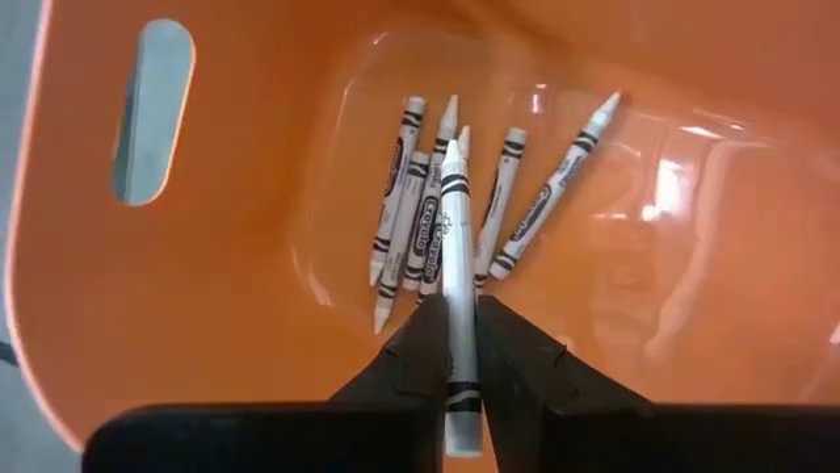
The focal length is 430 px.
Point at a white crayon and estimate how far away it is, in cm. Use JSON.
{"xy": [412, 113], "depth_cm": 19.5}
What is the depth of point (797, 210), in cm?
16.4
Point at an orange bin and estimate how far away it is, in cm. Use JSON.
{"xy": [190, 297], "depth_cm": 16.6}
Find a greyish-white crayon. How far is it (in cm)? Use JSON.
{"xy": [418, 164], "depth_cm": 19.7}
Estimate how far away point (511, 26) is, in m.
0.172
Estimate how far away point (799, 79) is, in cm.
13.4
